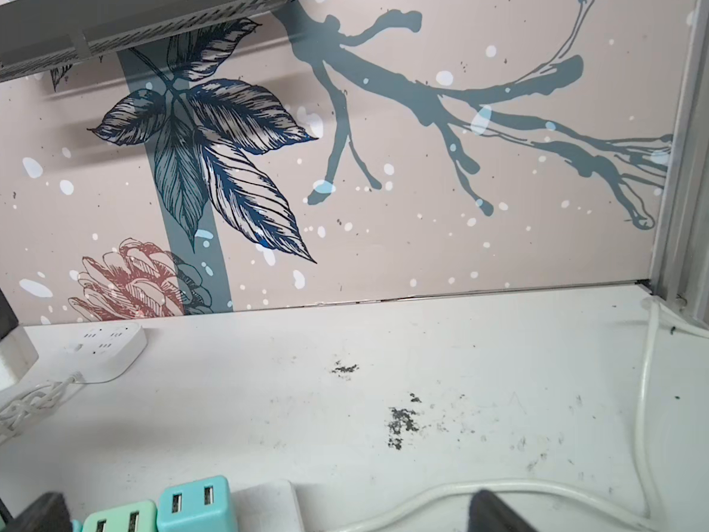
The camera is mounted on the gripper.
Operator: How distant is pixel (255, 260) from pixel (206, 145)? (Unit: centimeters)
Robot: Pixel (255, 260) lies at a distance from pixel (206, 145) of about 17 cm.
Operator: camera to pixel (255, 260) distance pls
(Unit: centimeters)
Robot: From the lens, pixel (255, 260) is about 60 cm away.
Operator: Find the distance between pixel (436, 176) and the camera. (Unit: centimeters)
Robot: The camera is separated from pixel (436, 176) by 56 cm.
Operator: Can you tell how far pixel (531, 241) is from the camera? (Unit: centimeters)
Robot: The estimated depth of pixel (531, 241) from the camera is 58 cm.
Operator: If I drew a straight line from pixel (401, 179) to pixel (407, 369), how long would it be? (Unit: centimeters)
Robot: The estimated distance from pixel (407, 369) to pixel (401, 179) is 24 cm.
